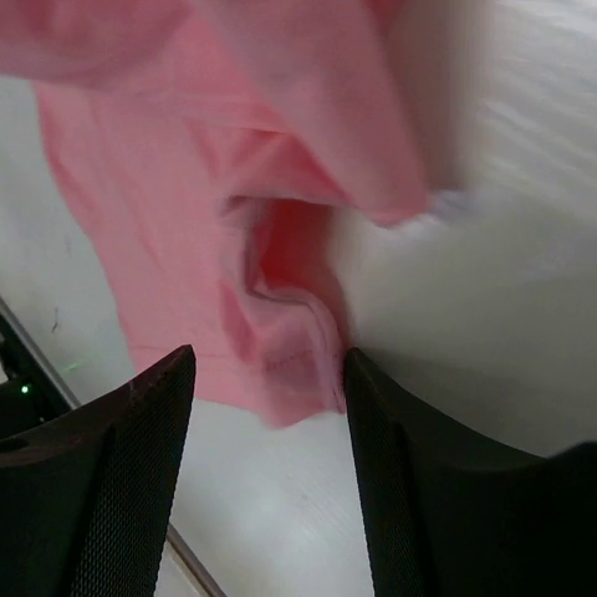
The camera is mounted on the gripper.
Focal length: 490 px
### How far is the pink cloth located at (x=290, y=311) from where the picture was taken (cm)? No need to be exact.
15 cm

